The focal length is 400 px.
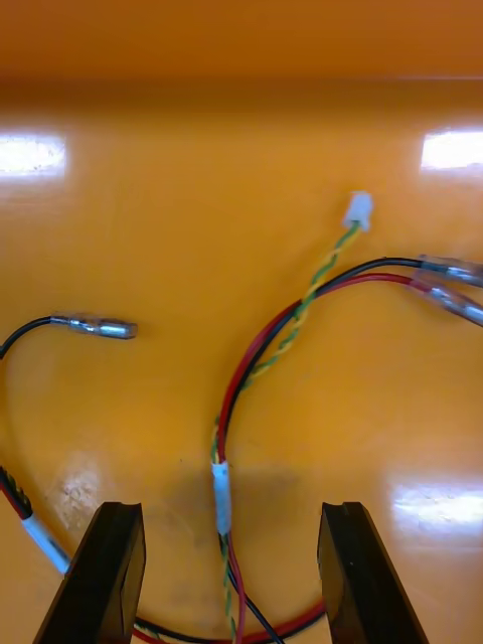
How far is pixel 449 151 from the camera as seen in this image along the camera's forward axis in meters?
0.096

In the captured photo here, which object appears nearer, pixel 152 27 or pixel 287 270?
pixel 152 27

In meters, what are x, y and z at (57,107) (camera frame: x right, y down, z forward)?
(-0.042, -0.052, 0.095)

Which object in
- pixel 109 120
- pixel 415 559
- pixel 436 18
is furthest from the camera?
pixel 415 559

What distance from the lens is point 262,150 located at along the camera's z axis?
0.317 feet

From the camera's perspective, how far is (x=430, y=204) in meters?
0.099

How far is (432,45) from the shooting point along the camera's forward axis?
0.266 feet

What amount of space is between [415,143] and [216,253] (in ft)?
0.181

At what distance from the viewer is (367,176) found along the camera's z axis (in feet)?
0.321

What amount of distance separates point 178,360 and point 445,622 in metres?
0.127

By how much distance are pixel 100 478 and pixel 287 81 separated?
0.396 feet

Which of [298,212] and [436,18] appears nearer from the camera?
[436,18]

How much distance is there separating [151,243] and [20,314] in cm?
4.2

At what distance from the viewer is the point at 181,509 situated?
123 millimetres

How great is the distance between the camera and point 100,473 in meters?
0.120

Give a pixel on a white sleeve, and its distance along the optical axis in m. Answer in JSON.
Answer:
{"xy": [222, 493], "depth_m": 0.117}

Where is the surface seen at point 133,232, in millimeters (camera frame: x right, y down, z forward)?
(-26, -23, 102)

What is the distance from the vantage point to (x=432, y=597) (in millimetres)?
130
